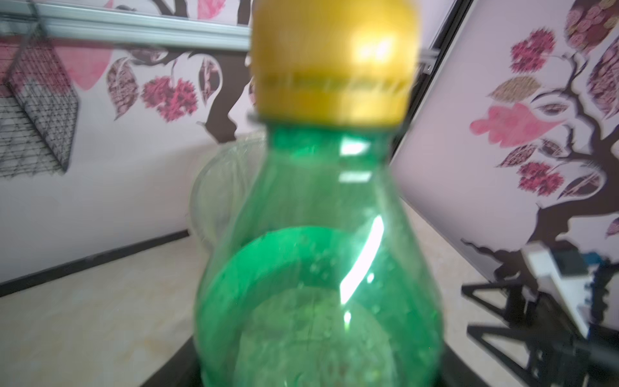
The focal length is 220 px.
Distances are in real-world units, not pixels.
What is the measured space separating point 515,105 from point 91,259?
3.494 ft

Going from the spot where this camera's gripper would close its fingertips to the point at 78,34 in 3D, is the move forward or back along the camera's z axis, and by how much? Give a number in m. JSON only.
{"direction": "forward", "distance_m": 0.159}

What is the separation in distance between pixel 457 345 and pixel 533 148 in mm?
492

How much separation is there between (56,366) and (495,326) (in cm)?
63.0

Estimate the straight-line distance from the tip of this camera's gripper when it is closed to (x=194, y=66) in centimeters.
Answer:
42.2

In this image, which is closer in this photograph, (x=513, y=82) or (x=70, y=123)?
(x=70, y=123)

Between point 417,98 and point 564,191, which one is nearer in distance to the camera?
point 564,191

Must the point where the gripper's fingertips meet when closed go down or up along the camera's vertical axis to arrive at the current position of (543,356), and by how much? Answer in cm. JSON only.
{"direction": "down", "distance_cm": 11.8}

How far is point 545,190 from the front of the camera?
21.73 inches

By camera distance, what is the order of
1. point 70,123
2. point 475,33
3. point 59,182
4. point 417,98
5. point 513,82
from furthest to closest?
point 417,98, point 475,33, point 513,82, point 59,182, point 70,123

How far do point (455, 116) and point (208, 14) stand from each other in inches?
27.86

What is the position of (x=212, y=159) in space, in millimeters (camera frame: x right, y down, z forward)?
(-149, -34, 319)

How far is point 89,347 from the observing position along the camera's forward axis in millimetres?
359

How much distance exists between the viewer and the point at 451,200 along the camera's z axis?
2.450 ft

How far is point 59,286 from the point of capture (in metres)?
0.408

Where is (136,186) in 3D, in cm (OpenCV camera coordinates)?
(-36.0, 0.4, 44.0)

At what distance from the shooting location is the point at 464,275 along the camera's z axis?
2.044 ft

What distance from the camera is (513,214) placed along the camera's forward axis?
24.25 inches

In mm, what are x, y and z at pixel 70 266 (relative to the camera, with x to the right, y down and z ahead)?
(-496, 158, 440)

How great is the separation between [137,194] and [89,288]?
0.595ft

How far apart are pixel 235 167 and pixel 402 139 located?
0.703 metres

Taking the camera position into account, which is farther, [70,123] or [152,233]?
[152,233]

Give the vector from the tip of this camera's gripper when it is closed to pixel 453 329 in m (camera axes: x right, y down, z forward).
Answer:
(0.330, 0.267, 0.412)

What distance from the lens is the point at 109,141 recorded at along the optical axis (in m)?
0.369

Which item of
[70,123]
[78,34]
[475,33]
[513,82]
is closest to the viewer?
[78,34]

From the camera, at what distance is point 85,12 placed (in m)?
0.249

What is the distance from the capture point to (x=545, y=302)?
0.279m
